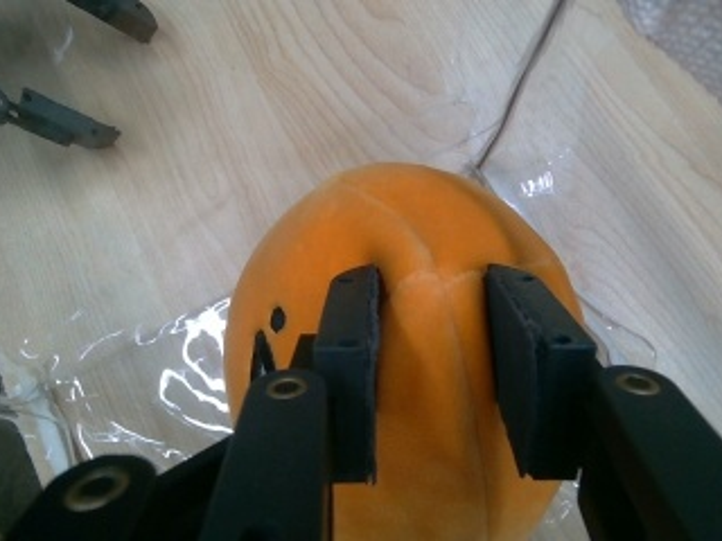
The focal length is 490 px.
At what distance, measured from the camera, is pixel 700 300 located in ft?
0.74

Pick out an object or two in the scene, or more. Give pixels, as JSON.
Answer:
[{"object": "orange plush", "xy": [409, 213]}]

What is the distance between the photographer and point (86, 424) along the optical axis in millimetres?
233

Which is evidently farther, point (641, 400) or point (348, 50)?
point (348, 50)

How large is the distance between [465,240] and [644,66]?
0.22 m

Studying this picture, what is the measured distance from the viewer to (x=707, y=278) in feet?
0.75

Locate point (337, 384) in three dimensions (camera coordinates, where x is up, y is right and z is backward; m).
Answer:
(-0.017, -0.003, -0.075)

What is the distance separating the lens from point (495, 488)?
0.09 m

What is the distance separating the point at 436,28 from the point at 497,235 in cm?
18.8

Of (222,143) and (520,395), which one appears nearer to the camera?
(520,395)

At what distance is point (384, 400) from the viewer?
0.305 ft

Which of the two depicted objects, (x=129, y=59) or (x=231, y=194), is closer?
(x=231, y=194)

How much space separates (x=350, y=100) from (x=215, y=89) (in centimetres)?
7.3

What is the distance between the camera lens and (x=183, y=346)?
0.780ft

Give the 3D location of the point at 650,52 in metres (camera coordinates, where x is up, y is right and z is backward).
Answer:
(0.118, 0.156, -0.254)

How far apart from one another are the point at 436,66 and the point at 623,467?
24.2 centimetres

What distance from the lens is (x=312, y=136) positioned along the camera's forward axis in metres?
0.26

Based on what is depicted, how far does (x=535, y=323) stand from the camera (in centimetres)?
7.8
